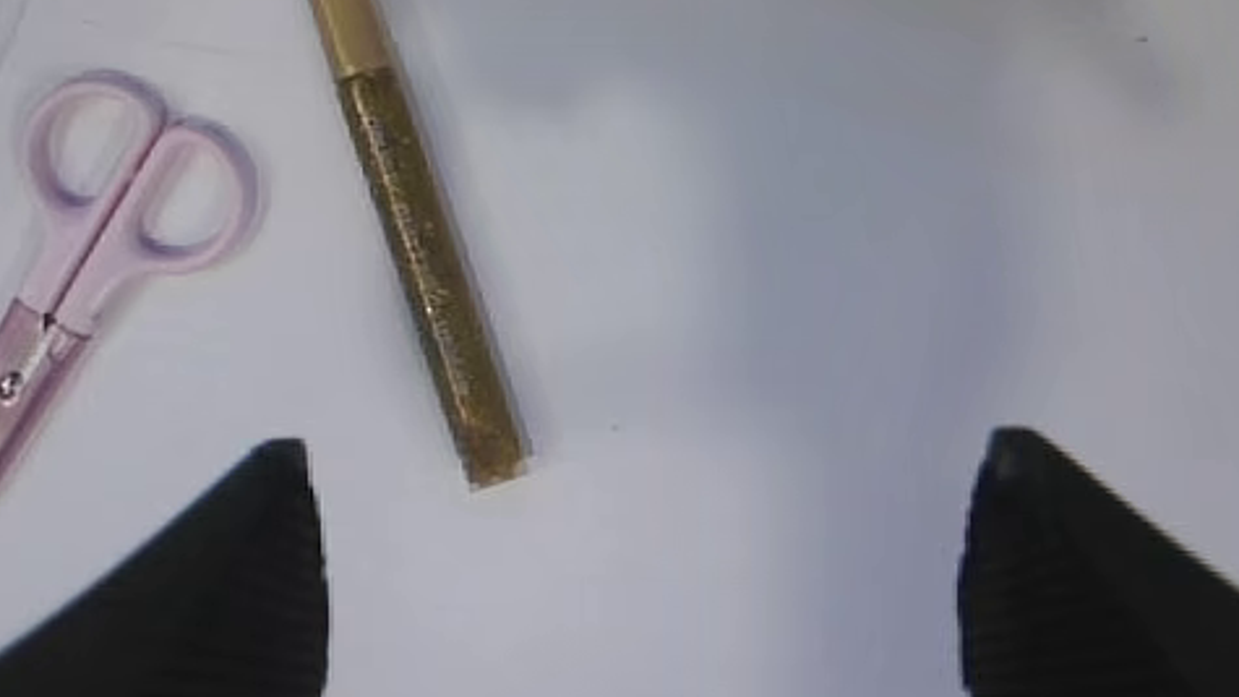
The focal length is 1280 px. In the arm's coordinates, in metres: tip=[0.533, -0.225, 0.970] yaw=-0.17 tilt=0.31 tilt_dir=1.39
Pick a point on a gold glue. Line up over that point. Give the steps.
Gold glue: pixel (413, 215)
Spot straight below the gripper: (621, 224)
Error right in the picture ≈ -0.046 m
Error up in the picture ≈ 0.003 m
Picture right, in the arm's axes = (cos(yaw), sin(yaw)) = (cos(-0.17), sin(-0.17)) = (0.986, -0.169)
Picture up, in the arm's axes = (-sin(yaw), cos(yaw)) = (0.169, 0.986)
Move = error right × picture right + error up × picture up = -0.046 × (0.986, -0.169) + 0.003 × (0.169, 0.986) = (-0.045, 0.011) m
Goal = tip + move = (0.533, -0.225) + (-0.045, 0.011) = (0.488, -0.214) m
Distance to move = √((-0.045)² + 0.011²) = 0.046 m
Already lined up (within 0.02 m)? 0.046 ≥ 0.02, so no
